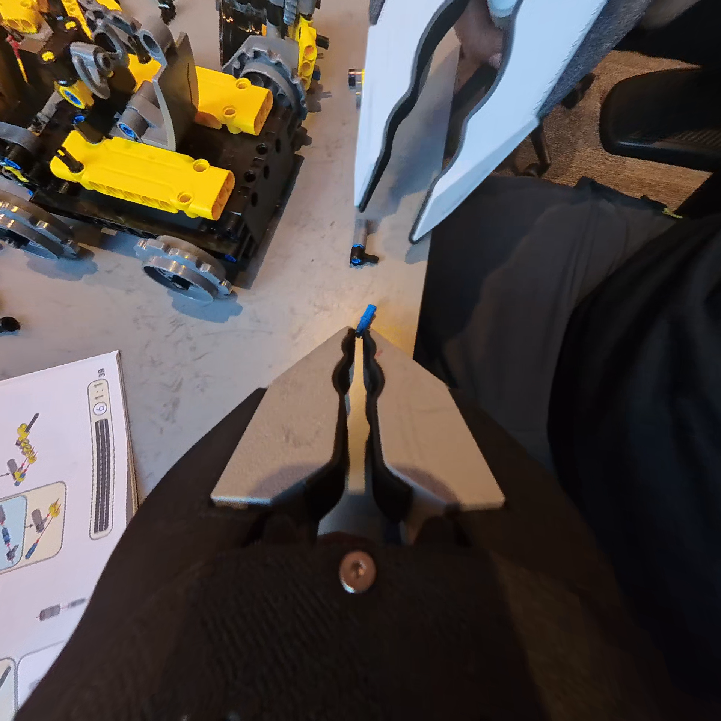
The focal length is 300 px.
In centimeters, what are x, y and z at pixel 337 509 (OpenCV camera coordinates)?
(-1.0, 6.7, 13.5)

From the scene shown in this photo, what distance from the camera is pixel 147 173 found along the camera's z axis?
0.416 feet

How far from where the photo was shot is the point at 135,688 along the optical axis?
0.039m

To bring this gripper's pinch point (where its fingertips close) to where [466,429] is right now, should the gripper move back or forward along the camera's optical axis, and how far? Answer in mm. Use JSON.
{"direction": "back", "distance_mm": 71}

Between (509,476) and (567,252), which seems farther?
(567,252)

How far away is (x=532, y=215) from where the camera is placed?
11.02 inches

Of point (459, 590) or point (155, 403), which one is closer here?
point (459, 590)

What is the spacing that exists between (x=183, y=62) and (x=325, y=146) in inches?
3.37

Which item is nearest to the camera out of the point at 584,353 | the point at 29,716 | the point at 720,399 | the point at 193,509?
the point at 29,716

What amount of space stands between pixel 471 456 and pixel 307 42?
215 millimetres

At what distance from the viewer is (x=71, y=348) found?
0.149m

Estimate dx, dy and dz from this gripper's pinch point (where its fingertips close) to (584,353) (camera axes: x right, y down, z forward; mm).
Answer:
(164, 10, 68)

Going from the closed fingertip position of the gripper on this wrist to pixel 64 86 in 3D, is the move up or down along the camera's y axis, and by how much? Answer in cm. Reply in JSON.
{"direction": "up", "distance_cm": 8.8}

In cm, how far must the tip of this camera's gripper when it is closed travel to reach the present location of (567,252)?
23.2

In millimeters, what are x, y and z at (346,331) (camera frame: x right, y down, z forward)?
(-6, -12, 127)

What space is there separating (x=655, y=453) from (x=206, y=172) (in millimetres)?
262

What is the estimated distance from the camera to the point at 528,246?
272 mm

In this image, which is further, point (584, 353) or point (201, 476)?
point (584, 353)

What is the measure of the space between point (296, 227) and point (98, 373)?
4.86 inches

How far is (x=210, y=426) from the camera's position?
5.60 inches

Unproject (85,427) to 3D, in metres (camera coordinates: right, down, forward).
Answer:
(-0.127, 0.031, 0.139)

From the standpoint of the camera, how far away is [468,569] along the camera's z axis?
0.164 ft

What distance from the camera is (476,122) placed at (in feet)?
0.396

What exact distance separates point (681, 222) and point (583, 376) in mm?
175

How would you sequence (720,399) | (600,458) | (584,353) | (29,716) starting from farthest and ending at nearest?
(584,353) > (600,458) > (720,399) > (29,716)

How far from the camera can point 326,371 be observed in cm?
10.2

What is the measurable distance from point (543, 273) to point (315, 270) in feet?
0.703
